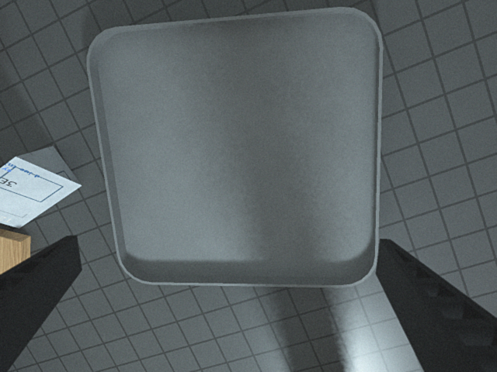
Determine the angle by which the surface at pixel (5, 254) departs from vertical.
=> 90°
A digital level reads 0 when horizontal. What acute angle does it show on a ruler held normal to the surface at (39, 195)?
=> 42°
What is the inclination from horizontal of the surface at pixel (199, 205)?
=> 0°
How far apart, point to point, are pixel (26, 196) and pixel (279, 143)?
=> 23.1 cm
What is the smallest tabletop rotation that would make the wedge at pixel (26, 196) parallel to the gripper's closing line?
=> 33°
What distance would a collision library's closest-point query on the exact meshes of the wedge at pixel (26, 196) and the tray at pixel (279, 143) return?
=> 3.3 cm
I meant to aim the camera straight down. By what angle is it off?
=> 18°
